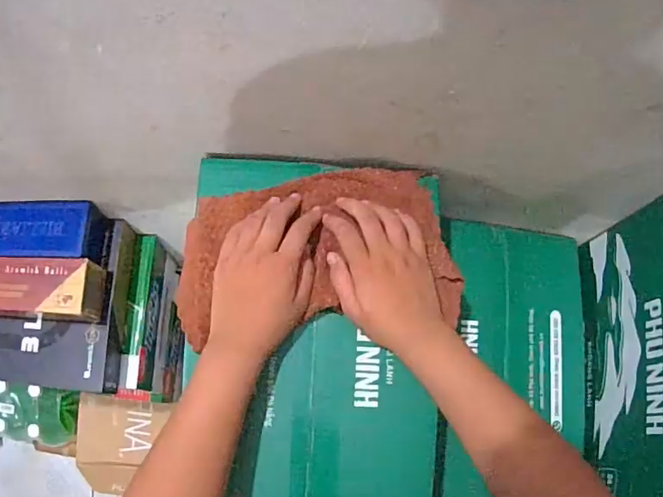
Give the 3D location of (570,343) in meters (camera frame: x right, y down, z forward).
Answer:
(0.322, 0.116, 0.646)

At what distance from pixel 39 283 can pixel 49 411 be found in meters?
0.56

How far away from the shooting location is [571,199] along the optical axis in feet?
1.91

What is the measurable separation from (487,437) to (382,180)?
0.891 ft

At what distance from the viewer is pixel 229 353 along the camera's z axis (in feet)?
1.44

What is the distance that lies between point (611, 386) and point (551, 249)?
0.670 ft

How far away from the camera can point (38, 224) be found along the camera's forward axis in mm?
652

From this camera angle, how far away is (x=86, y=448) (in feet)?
3.21

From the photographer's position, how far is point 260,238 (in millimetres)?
474

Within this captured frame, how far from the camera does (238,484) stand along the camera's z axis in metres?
0.46

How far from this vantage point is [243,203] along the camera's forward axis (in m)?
0.51

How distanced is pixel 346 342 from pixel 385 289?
0.227ft

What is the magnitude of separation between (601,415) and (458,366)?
31.5cm

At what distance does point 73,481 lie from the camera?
1280 mm

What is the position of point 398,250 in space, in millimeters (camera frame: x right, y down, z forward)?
(61, 1, 485)

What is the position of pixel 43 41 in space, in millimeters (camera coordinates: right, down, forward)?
(-219, -174, 349)

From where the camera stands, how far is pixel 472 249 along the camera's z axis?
0.67 meters

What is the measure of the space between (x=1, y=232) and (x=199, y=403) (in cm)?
45.5
